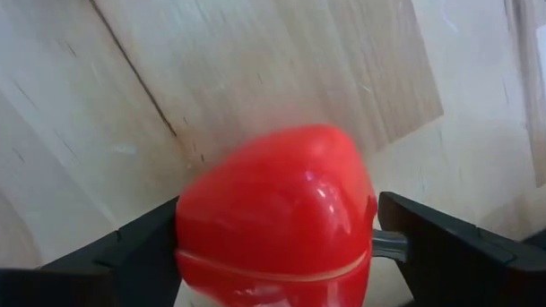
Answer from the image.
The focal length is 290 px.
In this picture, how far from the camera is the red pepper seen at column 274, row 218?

0.072 m

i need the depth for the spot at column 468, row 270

0.068 m

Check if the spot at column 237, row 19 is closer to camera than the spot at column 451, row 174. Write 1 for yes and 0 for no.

1

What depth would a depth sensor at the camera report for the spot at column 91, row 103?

0.095 m

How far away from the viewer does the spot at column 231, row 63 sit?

0.098 m

